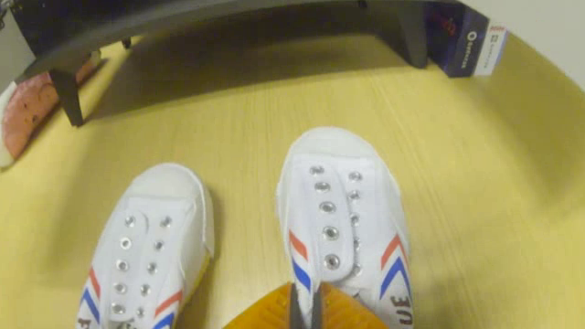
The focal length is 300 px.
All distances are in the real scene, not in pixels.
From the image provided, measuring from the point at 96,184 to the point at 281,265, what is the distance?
207 millimetres

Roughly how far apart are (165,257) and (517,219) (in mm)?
263

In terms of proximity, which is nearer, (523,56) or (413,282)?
(413,282)

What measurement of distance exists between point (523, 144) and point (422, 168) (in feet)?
0.429

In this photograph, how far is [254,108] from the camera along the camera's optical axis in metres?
0.292

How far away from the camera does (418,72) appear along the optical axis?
315 millimetres

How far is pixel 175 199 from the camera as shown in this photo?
7.24 inches

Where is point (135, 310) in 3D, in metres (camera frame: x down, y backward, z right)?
(0.098, -0.137, -0.095)

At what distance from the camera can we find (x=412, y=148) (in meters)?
0.241

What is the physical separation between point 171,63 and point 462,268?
1.446 feet

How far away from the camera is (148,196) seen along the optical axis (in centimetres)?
18.6

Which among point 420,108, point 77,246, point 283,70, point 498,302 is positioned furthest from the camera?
point 283,70

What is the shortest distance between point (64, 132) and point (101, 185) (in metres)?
0.154

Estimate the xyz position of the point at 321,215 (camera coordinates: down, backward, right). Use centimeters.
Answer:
(3.2, -16.0, 1.6)

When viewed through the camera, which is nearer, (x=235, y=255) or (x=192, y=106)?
(x=235, y=255)

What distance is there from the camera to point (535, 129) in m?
0.244

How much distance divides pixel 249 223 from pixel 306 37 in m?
0.319

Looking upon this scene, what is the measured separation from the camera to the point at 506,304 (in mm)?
144

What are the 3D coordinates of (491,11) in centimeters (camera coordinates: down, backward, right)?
(-13.6, -15.8, 15.2)

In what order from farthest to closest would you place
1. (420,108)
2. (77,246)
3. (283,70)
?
(283,70) → (420,108) → (77,246)

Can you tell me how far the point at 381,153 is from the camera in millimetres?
241

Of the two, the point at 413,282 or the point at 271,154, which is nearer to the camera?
the point at 413,282

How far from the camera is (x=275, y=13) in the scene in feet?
1.513
